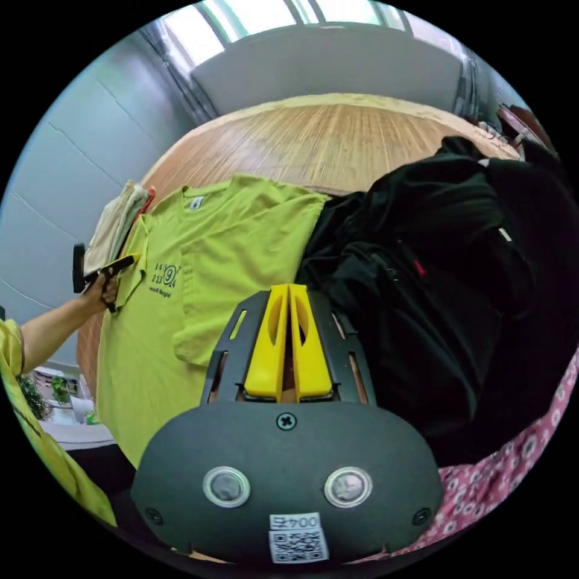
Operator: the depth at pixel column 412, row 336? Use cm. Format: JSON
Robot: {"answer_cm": 10.1}
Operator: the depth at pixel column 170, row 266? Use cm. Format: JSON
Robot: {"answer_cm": 27.3}
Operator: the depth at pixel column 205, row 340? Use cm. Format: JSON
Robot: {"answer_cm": 19.6}
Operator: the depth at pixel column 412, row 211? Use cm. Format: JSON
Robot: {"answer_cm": 10.3}
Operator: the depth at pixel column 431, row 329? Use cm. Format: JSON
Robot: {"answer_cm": 9.5}
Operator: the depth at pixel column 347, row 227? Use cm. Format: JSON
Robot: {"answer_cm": 17.7}
